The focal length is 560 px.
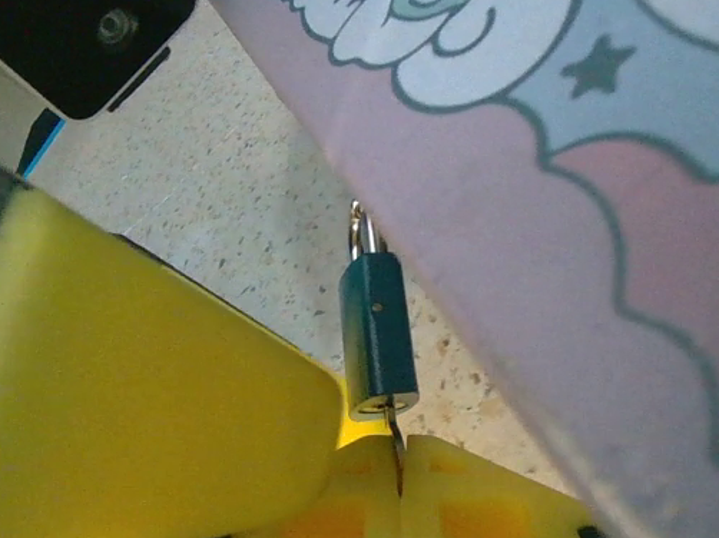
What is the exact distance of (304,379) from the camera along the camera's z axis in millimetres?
62

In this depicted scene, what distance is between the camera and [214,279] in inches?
8.60

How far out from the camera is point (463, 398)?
12.4 cm

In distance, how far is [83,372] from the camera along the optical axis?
0.155ft

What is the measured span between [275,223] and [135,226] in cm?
12.1

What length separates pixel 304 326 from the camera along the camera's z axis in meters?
0.17

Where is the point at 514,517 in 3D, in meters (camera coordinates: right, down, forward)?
(0.020, 0.032, 0.070)

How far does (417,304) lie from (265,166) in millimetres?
113

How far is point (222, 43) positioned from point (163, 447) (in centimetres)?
32.8

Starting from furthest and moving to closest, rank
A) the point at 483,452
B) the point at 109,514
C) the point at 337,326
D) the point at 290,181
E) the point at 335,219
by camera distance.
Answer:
1. the point at 290,181
2. the point at 335,219
3. the point at 337,326
4. the point at 483,452
5. the point at 109,514

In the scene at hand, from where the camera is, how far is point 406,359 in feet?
0.29

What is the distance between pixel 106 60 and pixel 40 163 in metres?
0.45

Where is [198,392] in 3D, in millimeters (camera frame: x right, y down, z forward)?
(-15, 12, 54)

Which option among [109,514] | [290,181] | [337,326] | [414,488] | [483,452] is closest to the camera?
[109,514]

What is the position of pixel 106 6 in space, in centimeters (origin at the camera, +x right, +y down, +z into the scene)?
(-5.2, -5.4, 11.7)

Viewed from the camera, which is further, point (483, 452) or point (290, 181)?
point (290, 181)

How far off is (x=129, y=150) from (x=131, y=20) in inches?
10.00

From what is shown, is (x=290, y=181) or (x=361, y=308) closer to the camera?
(x=361, y=308)

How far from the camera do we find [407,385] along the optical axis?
0.286ft

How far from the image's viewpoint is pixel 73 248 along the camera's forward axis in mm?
48

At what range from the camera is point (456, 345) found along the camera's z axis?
0.13 meters

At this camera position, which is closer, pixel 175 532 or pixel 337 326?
pixel 175 532

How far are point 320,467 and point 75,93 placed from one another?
0.10 metres
